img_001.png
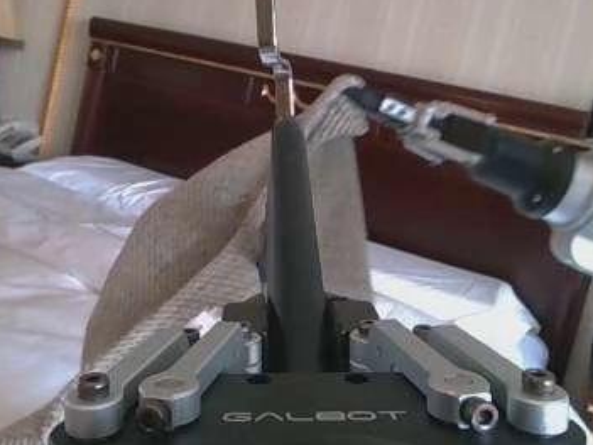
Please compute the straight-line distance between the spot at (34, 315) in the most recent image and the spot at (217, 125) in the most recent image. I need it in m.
1.39 m
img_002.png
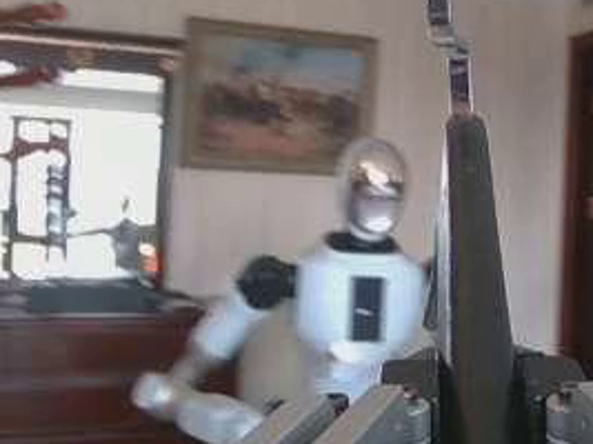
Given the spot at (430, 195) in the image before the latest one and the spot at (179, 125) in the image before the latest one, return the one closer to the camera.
the spot at (430, 195) in the image before the latest one
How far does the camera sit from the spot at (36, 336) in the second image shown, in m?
3.06 m
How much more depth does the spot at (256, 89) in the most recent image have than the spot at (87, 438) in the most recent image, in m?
0.55 m
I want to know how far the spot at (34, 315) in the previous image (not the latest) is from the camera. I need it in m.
1.07 m
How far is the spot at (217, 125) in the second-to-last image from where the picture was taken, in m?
2.36 m
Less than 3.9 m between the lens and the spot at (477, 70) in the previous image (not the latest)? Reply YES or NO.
YES
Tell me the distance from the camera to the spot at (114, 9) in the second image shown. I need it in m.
3.53 m
